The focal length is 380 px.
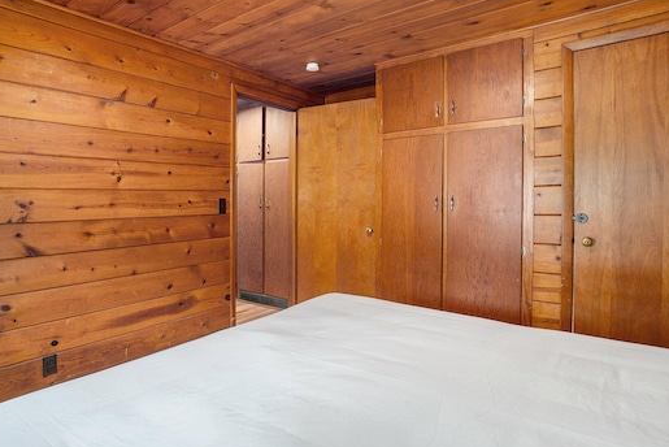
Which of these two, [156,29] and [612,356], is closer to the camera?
[612,356]

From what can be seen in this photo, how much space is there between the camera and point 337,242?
350cm

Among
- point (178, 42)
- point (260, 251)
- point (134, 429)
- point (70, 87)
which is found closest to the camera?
point (134, 429)

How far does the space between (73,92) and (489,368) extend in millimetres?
2436

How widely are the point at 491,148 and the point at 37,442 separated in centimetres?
264

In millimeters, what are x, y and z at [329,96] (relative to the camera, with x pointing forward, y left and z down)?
(4002, 65, -1352)

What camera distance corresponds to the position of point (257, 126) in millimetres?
4084

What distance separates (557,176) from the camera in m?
2.40

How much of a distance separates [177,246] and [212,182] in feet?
1.81

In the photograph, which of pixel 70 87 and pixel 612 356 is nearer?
pixel 612 356

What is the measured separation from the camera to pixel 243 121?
4.20m

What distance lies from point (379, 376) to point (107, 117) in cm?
219

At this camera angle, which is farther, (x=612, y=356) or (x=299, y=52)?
(x=299, y=52)

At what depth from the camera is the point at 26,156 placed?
6.23 feet

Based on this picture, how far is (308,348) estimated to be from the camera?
4.06ft

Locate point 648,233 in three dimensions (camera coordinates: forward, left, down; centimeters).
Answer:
(219, -169, 5)

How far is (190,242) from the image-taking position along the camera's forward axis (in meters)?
2.73

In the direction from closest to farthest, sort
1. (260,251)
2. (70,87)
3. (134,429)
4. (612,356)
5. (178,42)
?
1. (134,429)
2. (612,356)
3. (70,87)
4. (178,42)
5. (260,251)

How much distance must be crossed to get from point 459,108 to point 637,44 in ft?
3.20

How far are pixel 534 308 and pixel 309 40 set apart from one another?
7.47 feet

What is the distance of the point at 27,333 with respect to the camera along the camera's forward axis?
1.95 m

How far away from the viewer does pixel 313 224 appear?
3.65 metres

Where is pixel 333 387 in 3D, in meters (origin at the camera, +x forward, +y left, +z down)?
(0.98, 0.01, 0.41)
